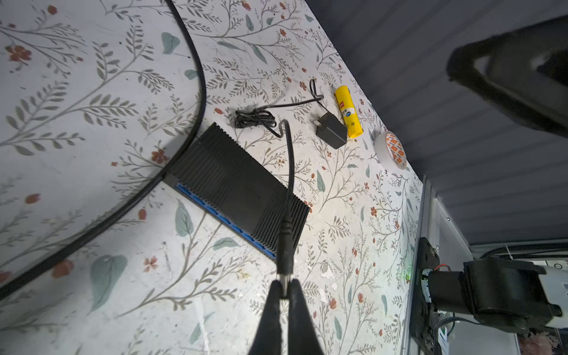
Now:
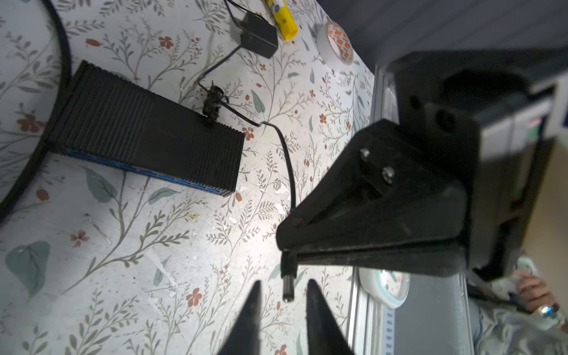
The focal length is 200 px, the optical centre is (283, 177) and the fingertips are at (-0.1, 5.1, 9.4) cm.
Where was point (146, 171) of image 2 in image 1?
[224, 218]
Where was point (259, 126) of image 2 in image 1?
[317, 203]
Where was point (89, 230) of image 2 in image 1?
[160, 258]
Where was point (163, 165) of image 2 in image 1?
[240, 216]
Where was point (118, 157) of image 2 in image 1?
[209, 199]
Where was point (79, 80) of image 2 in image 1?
[207, 135]
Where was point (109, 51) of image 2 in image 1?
[226, 118]
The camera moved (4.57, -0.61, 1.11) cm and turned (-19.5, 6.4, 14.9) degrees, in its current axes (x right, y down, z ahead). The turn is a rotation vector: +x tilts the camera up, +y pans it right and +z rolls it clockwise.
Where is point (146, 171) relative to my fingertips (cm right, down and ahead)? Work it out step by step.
Match in image 1: (224, 218)
Lens distortion: small
With the camera's turn undone = (224, 218) rotated by (19.5, -6.4, -14.9) degrees = (205, 167)
Shift in x = 205 − 146 = 59 px
Pixels from centre = 205 − 283 = -78 px
Depth = (focal length × move right − pixels from centre × move ahead) / shift = (200 × 4.57 − (-78) × 1.11) / 59 = (914 − (-86.58)) / 59 = 1000.58 / 59 = 17.0 cm
Right of the camera = (x − centre x) × depth / focal length = (146 − 283) × 17.0 / 200 = -11.6 cm
Down from the camera = (y − centre y) × depth / focal length = (171 − 177) × 17.0 / 200 = -0.5 cm
Offset = (right, down, depth) − fingertips = (-11.6, -0.5, 17.0) − (-0.1, 5.1, 9.4) = (-11.5, -5.6, 7.6) cm
If I closed now, would that point be between the fingertips? no
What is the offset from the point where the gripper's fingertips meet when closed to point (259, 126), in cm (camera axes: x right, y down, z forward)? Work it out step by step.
Match in image 1: (317, 203)
Lens distortion: small
With the camera's turn undone = (317, 203) rotated by (19.5, -6.4, -14.9) degrees = (291, 128)
Shift in x = 291 − 259 = 32 px
Pixels from centre = 291 − 283 = 8 px
Depth = (focal length × move right − pixels from centre × move ahead) / shift = (200 × 4.57 − 8 × 1.11) / 32 = (914 − 8.88) / 32 = 905.12 / 32 = 28.3 cm
Right of the camera ≈ -3.5 cm
Down from the camera ≈ -6.8 cm
Offset = (right, down, depth) − fingertips = (-3.5, -6.8, 28.3) − (-0.1, 5.1, 9.4) = (-3.4, -11.9, 18.9) cm
If I closed now, would that point be between the fingertips? no
